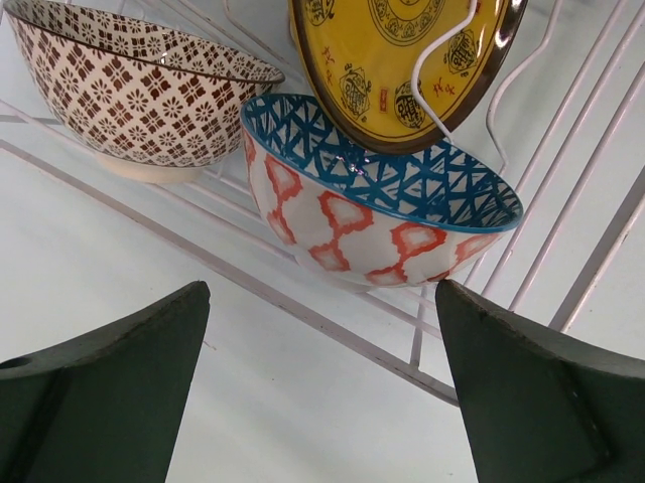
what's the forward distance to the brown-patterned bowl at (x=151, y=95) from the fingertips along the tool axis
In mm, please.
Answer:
Approximately 67 millimetres.
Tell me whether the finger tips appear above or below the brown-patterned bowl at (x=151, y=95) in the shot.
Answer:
Below.
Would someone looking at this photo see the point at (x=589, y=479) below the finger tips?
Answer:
Yes.
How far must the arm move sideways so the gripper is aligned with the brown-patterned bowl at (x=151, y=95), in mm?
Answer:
69 millimetres left.
